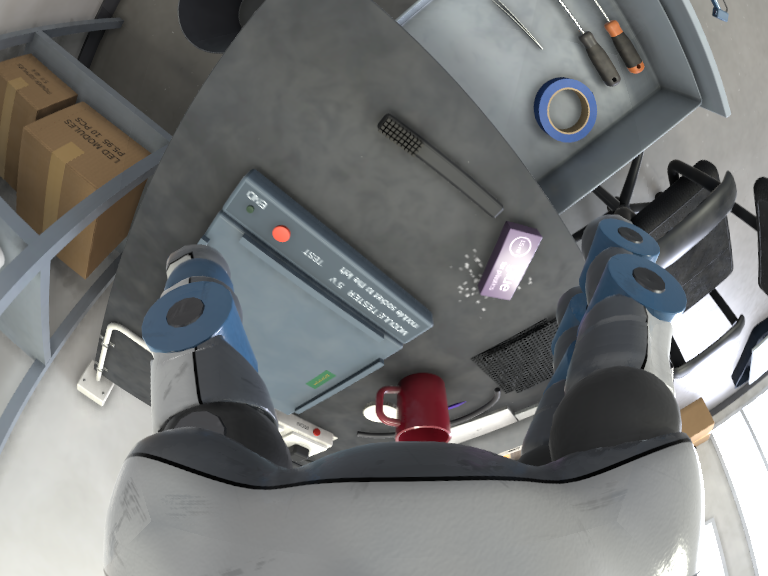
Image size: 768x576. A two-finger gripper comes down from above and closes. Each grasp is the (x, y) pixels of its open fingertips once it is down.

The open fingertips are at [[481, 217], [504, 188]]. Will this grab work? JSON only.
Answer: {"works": false, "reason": "off_balance"}

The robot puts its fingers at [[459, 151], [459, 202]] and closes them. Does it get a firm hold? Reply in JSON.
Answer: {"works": false, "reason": "slips"}

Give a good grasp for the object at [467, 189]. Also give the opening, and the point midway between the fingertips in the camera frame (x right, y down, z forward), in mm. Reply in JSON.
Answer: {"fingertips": [[431, 180], [459, 150]], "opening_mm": 40, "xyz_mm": [57, -115, 307]}

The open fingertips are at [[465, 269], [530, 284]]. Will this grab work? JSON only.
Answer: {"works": true}

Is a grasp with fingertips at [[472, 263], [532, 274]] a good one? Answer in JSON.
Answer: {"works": true}

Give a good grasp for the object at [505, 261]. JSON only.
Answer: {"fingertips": [[472, 250], [540, 265]]}

